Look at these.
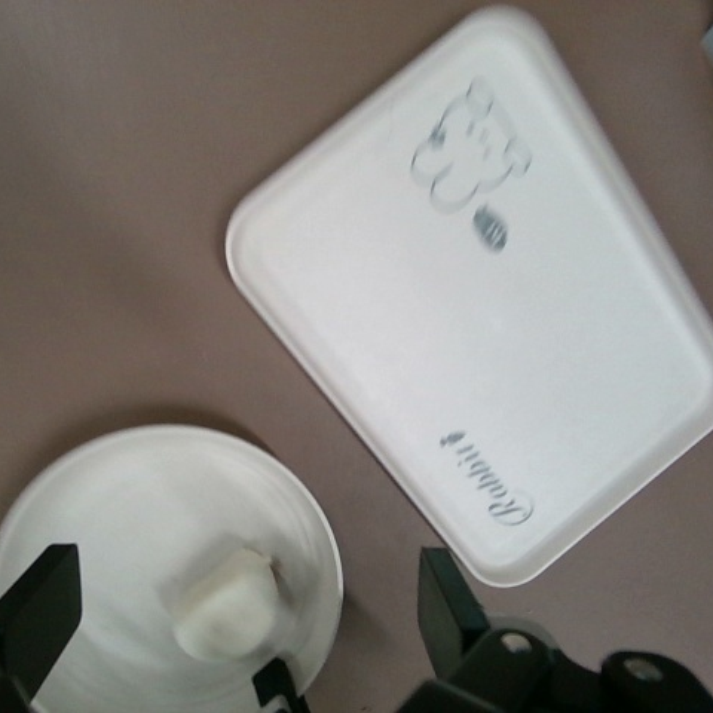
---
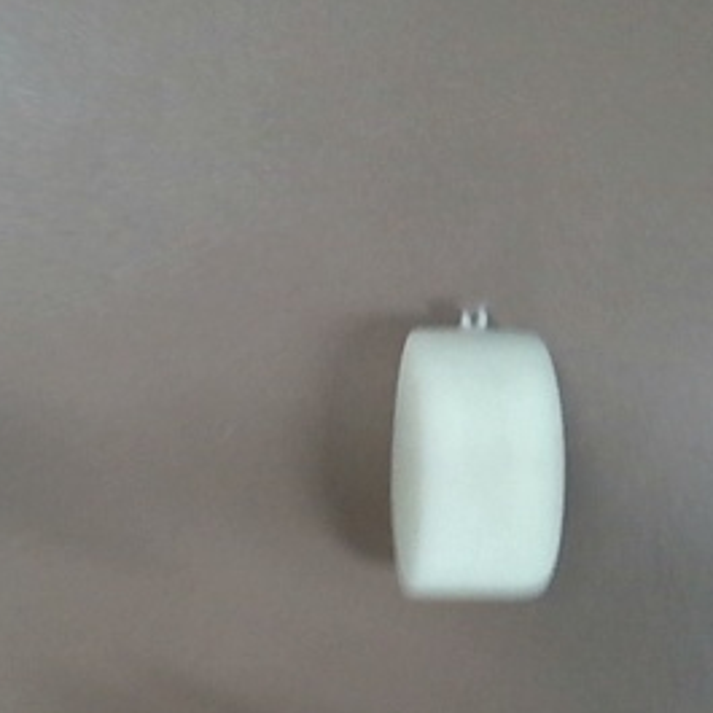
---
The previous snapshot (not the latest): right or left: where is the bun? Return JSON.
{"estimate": "left"}
